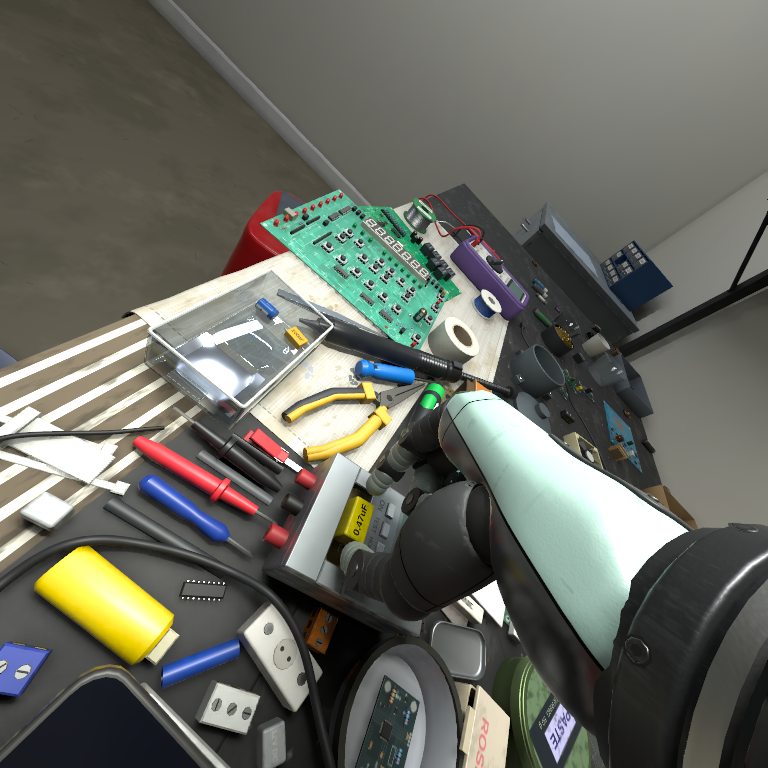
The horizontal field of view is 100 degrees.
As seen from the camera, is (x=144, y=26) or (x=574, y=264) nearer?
(x=574, y=264)

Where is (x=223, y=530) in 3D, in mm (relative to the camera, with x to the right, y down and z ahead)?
(-91, 83, 181)

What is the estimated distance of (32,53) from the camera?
3.830 ft

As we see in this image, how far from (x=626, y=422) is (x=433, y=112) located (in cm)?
171.6

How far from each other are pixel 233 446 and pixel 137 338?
99 mm

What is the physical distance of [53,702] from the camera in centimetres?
10.4

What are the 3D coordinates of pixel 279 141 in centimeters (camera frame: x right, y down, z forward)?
(-62.4, -144.8, 190.8)

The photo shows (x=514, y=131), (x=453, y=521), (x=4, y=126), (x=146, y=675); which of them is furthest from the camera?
(x=514, y=131)

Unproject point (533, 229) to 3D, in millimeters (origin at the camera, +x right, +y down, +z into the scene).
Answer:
(556, -575, 1188)

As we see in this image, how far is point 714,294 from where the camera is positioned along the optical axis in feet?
3.344

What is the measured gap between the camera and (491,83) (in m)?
1.467

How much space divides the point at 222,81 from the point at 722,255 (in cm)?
261.6

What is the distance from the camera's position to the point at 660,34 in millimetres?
1212

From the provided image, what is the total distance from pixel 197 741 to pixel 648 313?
1.585 metres

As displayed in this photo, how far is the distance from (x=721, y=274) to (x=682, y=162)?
68.1 centimetres

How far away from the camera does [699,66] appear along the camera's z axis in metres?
1.217

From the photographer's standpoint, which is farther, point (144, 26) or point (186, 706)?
point (144, 26)

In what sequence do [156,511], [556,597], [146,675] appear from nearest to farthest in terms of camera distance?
1. [556,597]
2. [146,675]
3. [156,511]

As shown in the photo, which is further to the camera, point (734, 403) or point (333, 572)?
point (734, 403)

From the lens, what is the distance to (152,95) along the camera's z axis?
1.441 metres

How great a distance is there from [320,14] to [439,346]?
2.151m

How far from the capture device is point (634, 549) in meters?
0.061

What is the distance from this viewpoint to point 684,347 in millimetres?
956
